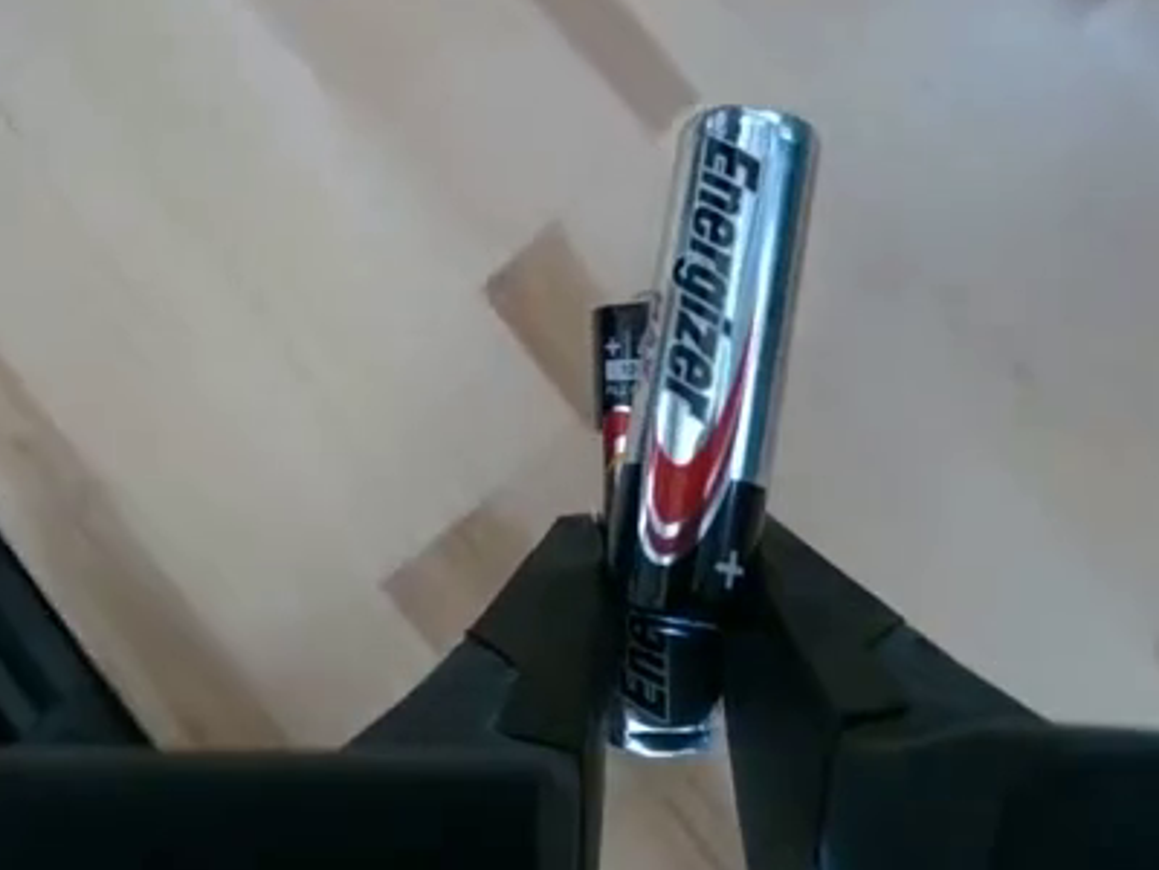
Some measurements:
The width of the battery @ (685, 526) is 0.013 m.
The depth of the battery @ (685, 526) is 0.088 m.
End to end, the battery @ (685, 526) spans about 0.062 m.
